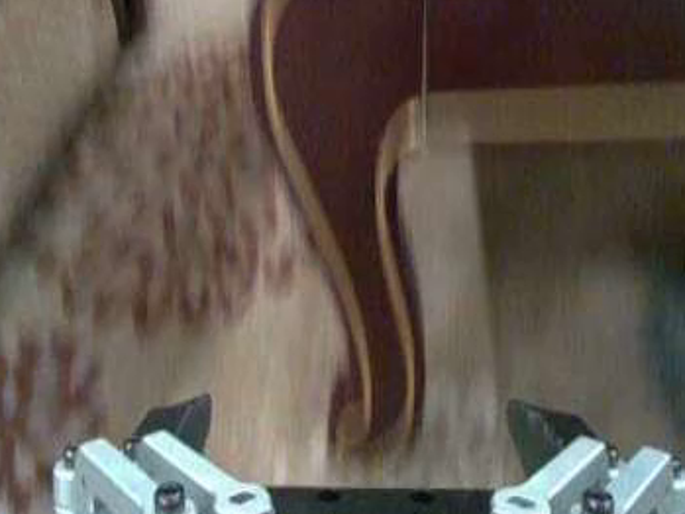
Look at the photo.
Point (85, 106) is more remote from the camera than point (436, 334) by 27.0 cm.
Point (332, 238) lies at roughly 53.6 cm from the camera.
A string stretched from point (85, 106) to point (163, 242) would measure 26.9 cm.
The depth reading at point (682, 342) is 71.1 cm.
